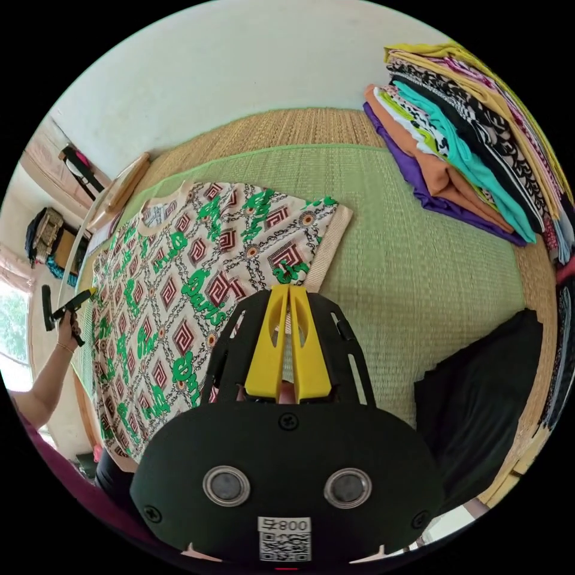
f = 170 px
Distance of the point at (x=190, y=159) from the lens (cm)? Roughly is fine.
It's 35 cm away.
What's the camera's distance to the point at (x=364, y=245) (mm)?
Estimated at 198 mm.
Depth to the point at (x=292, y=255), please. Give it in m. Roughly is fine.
Maybe 0.21 m.
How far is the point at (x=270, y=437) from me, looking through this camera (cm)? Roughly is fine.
Roughly 4 cm.
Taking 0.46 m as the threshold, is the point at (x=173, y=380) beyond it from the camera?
no
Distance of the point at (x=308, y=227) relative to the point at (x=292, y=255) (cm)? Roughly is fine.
I get 4 cm.
